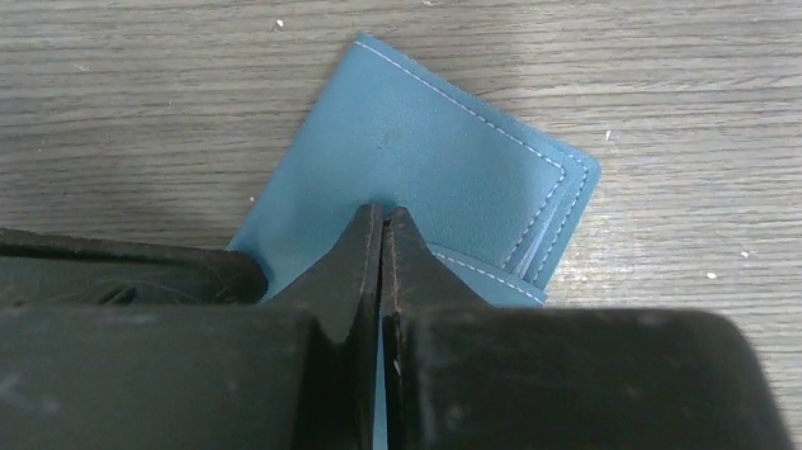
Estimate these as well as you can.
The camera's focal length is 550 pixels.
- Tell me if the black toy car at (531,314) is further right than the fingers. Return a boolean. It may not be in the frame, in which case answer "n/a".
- n/a
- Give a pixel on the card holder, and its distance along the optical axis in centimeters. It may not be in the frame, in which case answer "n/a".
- (418,147), 14.9 cm
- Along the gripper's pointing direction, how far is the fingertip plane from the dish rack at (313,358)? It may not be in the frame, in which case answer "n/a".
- n/a
